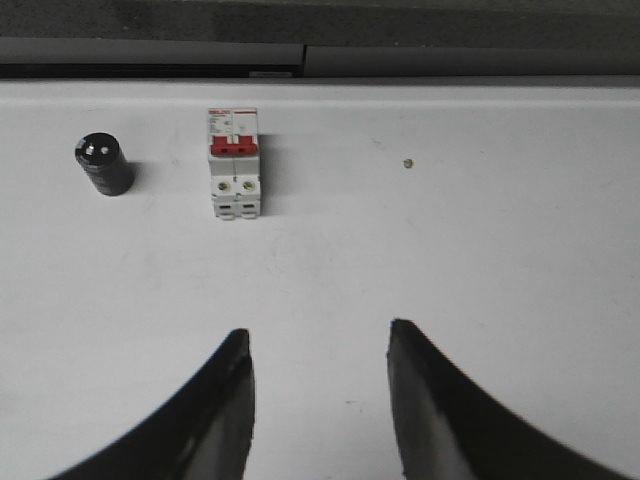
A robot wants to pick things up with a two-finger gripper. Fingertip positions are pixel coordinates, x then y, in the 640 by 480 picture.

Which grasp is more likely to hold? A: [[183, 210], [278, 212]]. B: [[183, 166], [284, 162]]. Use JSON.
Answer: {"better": "B", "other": "misses"}

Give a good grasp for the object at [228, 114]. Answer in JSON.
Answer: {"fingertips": [[194, 161], [273, 160]]}

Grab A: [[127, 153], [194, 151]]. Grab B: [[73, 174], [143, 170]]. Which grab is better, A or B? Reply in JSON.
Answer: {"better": "B", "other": "finger_hits_object"}

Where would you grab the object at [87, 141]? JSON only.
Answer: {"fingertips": [[75, 186], [141, 158]]}

